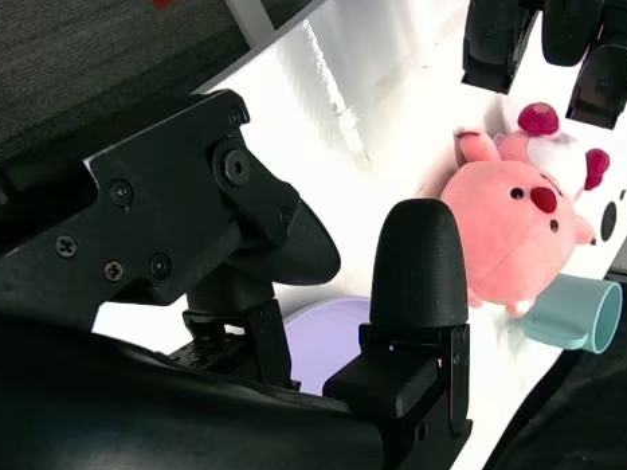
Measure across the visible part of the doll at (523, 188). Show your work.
Physical size ≈ 18.1 cm
Endpoints: (502, 303), (539, 104)
Apparent size = sqrt((539 - 502)^2 + (303 - 104)^2) = 202 px
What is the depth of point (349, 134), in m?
0.358
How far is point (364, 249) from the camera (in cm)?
39.3
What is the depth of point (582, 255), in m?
0.736
